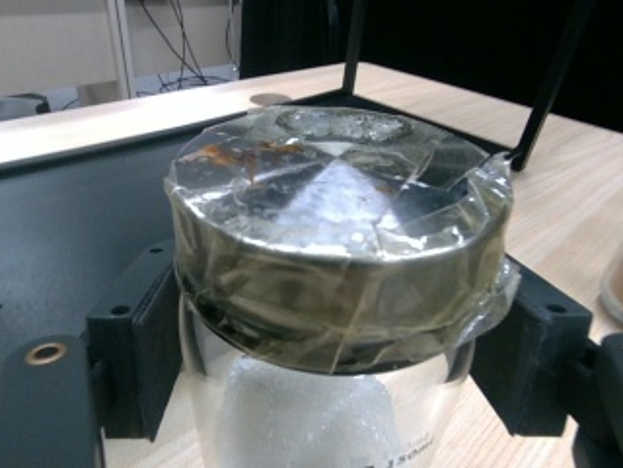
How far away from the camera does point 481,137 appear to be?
0.478 meters

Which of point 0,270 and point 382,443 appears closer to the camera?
point 382,443

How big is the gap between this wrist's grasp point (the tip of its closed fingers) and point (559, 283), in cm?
23.6

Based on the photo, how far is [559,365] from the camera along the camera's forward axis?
7.6 centimetres

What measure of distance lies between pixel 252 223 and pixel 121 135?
1.401 ft

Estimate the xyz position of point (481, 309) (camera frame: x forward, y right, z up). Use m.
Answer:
(0.070, 0.027, -0.012)

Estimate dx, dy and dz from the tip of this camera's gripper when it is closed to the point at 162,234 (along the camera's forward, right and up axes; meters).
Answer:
(0.167, -0.103, 0.007)

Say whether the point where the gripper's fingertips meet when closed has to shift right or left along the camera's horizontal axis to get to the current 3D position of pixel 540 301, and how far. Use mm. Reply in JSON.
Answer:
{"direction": "right", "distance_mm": 39}

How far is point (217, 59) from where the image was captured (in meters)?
1.771

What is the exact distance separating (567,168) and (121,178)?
428mm

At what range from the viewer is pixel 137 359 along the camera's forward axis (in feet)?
0.224

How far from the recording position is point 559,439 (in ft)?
0.632

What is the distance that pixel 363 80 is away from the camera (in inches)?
25.23

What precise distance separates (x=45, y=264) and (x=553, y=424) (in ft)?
0.869

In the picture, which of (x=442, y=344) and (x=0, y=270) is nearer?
(x=442, y=344)

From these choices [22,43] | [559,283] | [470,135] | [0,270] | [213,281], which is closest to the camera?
[213,281]

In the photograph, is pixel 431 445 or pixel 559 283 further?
pixel 559 283

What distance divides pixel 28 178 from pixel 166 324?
0.324m

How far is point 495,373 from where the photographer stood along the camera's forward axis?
86 mm

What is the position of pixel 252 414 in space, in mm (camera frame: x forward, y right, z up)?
(71, -10, -31)

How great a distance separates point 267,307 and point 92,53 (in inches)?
66.05

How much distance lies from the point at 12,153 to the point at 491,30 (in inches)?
41.65

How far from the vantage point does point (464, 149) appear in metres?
0.083

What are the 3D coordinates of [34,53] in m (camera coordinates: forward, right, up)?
(1.288, -0.888, 0.577)

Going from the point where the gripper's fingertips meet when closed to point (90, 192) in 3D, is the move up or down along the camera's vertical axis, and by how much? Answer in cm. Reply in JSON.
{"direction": "up", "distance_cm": 4.0}

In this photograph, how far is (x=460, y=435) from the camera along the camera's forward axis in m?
0.189

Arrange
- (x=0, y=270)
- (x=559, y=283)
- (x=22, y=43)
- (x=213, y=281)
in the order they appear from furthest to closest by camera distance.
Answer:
(x=22, y=43) > (x=559, y=283) > (x=0, y=270) > (x=213, y=281)
